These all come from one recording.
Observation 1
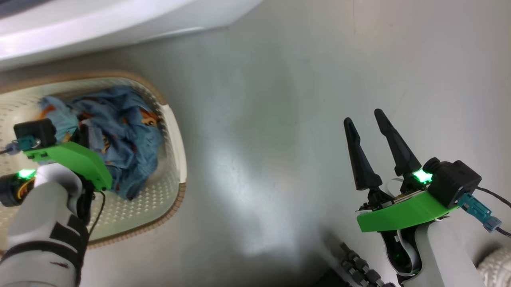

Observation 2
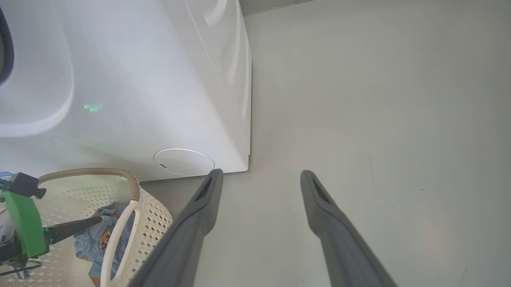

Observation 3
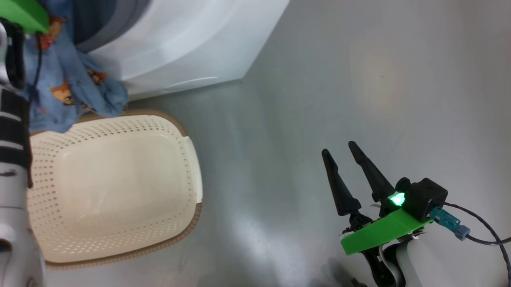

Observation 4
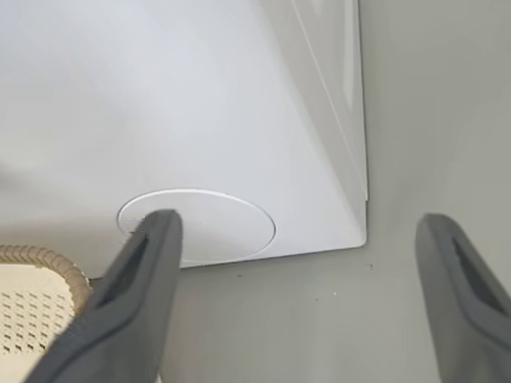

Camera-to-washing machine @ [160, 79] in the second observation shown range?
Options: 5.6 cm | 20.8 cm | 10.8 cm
20.8 cm
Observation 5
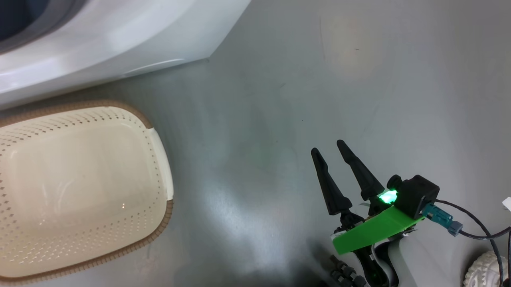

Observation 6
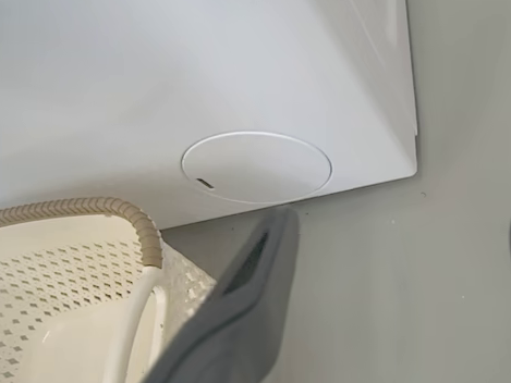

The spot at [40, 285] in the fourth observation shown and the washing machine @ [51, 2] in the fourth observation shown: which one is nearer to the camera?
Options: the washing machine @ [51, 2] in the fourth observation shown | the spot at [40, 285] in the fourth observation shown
the washing machine @ [51, 2] in the fourth observation shown
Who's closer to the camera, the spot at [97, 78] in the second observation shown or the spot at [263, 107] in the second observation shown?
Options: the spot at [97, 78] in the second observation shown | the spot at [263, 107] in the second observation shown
the spot at [97, 78] in the second observation shown
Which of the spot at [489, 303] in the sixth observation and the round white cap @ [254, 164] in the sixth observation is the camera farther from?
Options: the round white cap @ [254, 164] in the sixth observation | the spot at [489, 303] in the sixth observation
the round white cap @ [254, 164] in the sixth observation
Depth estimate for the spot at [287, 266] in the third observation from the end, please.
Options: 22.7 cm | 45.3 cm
45.3 cm
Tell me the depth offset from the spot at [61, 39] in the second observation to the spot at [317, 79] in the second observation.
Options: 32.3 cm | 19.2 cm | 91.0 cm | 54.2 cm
32.3 cm
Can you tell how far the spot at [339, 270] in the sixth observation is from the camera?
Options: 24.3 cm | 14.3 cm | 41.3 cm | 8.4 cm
41.3 cm
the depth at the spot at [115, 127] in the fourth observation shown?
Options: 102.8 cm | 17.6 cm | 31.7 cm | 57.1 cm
31.7 cm
